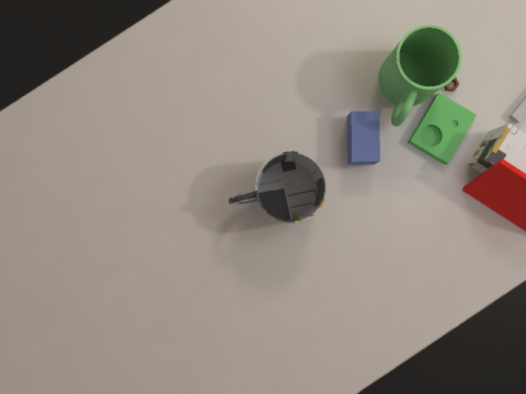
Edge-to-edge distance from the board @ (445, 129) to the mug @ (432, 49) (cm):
0.6 cm
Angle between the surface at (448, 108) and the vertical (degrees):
90°
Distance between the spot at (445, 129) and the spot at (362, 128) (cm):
10.8 cm
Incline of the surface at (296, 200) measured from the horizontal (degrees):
0°
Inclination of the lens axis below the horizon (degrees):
88°
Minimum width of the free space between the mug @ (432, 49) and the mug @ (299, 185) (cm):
10.0 cm
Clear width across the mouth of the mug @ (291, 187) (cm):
7.6 cm
